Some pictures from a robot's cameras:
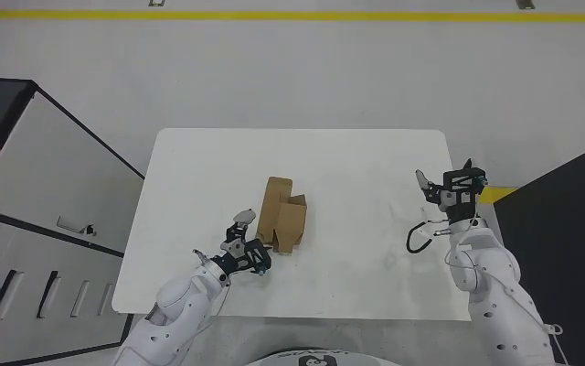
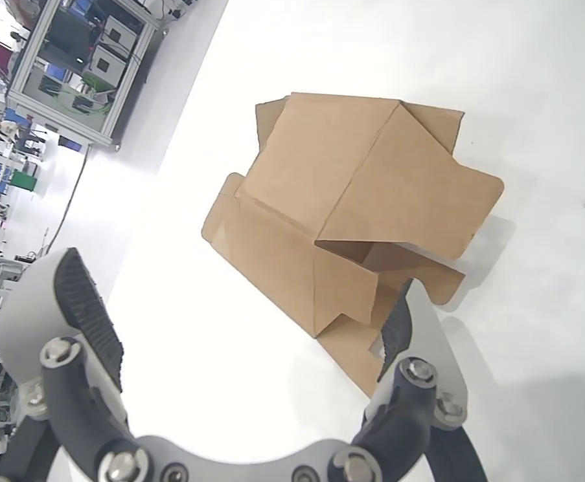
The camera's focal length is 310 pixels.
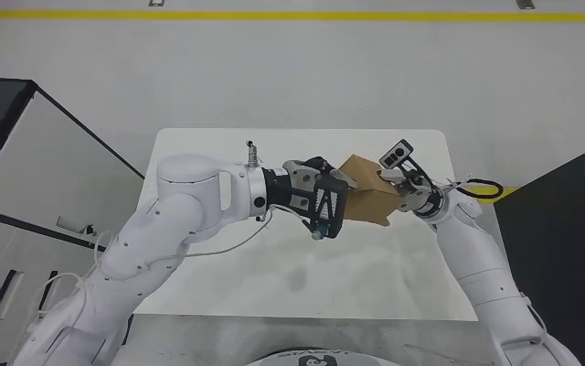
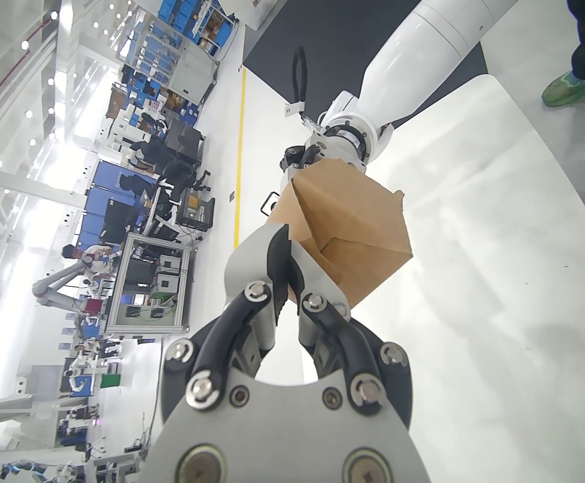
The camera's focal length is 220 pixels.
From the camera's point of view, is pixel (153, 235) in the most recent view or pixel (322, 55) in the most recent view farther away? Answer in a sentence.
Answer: I'd go with pixel (153, 235) in the most recent view.
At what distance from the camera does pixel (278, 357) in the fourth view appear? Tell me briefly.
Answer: 1.571 meters from the camera.
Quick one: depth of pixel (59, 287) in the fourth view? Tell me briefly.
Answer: Depth: 2.527 meters.
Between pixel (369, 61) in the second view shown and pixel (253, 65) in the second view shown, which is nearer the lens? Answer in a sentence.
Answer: Pixel (369, 61) in the second view shown is nearer.
